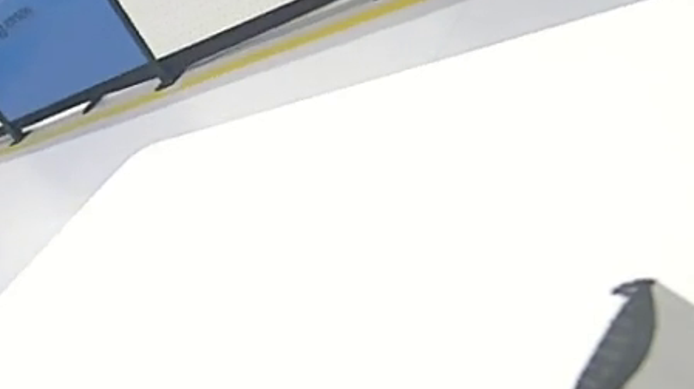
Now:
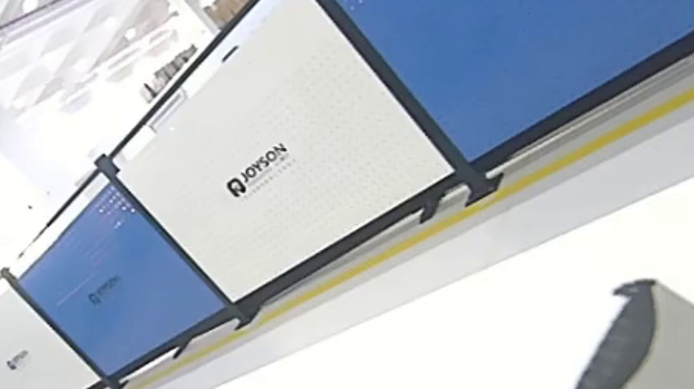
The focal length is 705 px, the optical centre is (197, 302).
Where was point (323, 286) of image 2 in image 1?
[256, 53]
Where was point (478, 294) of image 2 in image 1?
[575, 54]
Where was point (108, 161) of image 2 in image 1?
out of view
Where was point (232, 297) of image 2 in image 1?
[157, 53]
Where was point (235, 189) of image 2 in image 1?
out of view
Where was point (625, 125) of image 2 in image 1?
out of view
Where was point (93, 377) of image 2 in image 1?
out of view
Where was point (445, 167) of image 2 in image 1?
out of view
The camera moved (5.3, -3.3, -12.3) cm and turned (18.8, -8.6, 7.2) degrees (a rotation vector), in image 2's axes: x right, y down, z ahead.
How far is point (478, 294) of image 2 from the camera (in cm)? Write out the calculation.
Same point in image 1: (575, 54)
Lens distortion: small
Without the rotation = (575, 54) rotated by (-18.8, 8.6, -7.2) degrees = (669, 232)
Disparity in x = 669 - 478 = 191 px
Pixels from centre = 669 - 197 = 472 px
Depth = (focal length * move right - pixels from centre * move ahead) / disparity = (705 * 5.3 - 472 * (-12.3)) / 191 = (3736.5 - (-5805.6)) / 191 = 9542.1 / 191 = 50.0 cm
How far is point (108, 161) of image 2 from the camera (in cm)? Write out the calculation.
Same point in image 1: out of view, so can't triangulate
Depth by eye: about 341.5 cm
